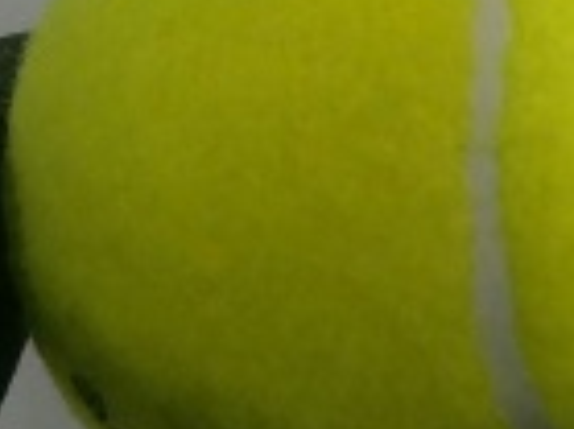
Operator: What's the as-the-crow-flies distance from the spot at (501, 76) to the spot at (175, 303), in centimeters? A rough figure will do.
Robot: Just about 3 cm.
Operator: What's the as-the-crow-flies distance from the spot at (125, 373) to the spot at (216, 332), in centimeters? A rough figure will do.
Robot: Just about 1 cm.
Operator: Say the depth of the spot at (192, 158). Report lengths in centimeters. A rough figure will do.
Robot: Roughly 7 cm from the viewpoint.
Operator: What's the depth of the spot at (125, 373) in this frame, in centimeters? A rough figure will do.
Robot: About 7 cm from the camera.
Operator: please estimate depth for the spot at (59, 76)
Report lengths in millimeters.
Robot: Approximately 73 mm.
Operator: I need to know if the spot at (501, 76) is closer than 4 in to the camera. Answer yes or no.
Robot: Yes
